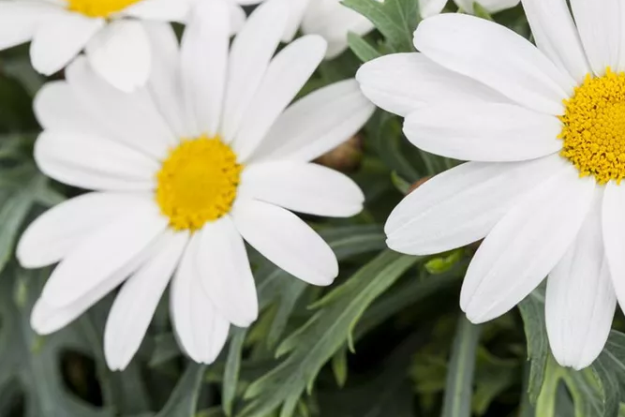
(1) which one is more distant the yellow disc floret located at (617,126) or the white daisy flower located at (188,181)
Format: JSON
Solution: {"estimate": "white daisy flower"}
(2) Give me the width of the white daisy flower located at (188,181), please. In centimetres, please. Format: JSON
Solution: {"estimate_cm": 5.4}
